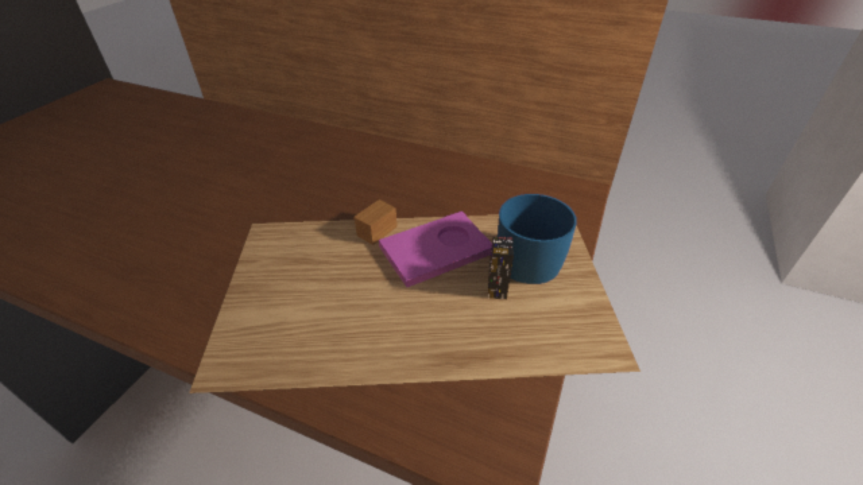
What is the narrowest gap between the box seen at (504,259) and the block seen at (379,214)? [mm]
164
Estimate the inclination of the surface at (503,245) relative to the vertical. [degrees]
90
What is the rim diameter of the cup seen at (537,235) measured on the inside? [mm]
89
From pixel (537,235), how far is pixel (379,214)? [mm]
220
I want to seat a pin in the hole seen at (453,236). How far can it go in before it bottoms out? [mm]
9
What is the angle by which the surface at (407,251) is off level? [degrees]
0
